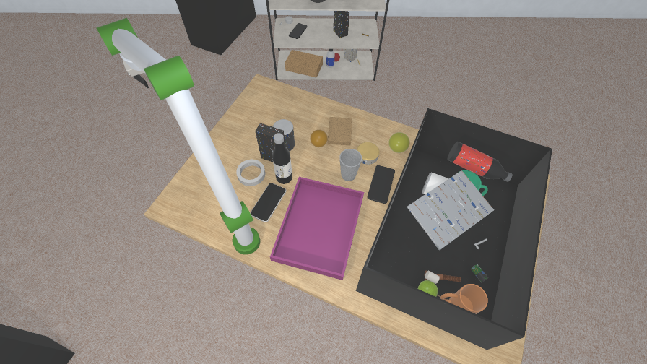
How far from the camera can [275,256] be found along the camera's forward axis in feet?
3.828

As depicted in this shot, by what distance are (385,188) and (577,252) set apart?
1.381 metres

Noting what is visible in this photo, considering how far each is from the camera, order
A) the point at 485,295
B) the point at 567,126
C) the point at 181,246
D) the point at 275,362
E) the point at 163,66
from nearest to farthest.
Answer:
1. the point at 163,66
2. the point at 485,295
3. the point at 275,362
4. the point at 181,246
5. the point at 567,126

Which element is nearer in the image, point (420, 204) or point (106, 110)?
point (420, 204)

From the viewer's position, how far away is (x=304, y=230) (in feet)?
3.984

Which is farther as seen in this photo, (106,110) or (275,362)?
(106,110)

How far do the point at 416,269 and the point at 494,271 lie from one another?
246 mm

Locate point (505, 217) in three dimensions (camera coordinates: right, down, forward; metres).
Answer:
(0.623, 0.120, 1.253)

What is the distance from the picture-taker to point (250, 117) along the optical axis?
1.475 m

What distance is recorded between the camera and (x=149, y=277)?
1.867 metres

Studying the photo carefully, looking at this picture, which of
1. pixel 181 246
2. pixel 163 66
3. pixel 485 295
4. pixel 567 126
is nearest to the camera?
pixel 163 66

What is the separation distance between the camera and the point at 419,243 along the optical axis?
3.925 feet

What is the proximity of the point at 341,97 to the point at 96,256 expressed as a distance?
176.3 centimetres

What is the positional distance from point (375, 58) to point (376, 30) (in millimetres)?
288

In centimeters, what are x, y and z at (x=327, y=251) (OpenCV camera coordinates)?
(1.3, 22.4, 117.7)

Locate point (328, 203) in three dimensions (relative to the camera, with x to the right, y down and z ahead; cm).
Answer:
(1.6, 7.4, 127.0)

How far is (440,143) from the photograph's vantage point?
4.325 feet

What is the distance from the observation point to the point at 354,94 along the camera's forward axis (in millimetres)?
2567

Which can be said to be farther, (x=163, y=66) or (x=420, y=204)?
(x=420, y=204)

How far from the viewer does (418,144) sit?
4.502ft

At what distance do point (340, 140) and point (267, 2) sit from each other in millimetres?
1216

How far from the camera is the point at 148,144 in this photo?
90.95 inches

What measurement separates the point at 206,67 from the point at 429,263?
2235mm
